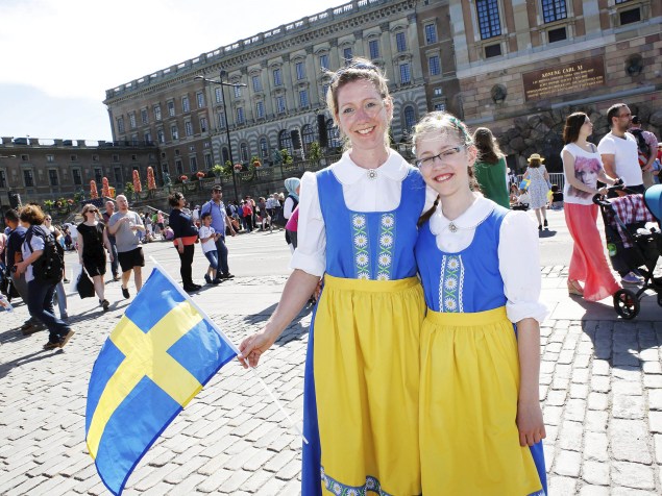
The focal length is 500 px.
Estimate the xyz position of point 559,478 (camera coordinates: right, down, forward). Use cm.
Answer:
(116, 117, 254)

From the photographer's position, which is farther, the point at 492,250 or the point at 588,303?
the point at 588,303

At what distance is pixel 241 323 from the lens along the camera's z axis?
664 centimetres

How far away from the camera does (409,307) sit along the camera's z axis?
2.07m

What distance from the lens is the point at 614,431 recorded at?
2.87 meters

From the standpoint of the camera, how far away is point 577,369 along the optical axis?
3750mm

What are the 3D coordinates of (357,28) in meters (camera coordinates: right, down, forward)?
(2.38, -20.01, 45.78)

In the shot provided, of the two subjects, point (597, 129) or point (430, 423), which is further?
point (597, 129)

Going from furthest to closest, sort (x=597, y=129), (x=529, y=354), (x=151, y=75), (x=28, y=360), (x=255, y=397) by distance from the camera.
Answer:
(x=151, y=75), (x=597, y=129), (x=28, y=360), (x=255, y=397), (x=529, y=354)

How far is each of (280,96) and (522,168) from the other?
30.8 metres

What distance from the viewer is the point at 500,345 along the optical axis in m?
1.87

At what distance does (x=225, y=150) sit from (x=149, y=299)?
55526 mm

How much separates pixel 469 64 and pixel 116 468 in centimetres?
2840

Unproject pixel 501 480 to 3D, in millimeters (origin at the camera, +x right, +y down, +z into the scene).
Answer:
(628, 855, 1844)

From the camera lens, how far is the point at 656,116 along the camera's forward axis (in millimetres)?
24157

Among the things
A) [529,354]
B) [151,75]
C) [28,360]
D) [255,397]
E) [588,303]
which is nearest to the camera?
[529,354]

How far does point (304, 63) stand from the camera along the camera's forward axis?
1918 inches

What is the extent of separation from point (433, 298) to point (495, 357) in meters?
0.32

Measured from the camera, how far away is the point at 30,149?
5203 cm

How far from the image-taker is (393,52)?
44.9 metres

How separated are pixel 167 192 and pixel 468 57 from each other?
2526 centimetres

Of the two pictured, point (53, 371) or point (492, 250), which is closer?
point (492, 250)

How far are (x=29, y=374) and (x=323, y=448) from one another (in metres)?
4.95
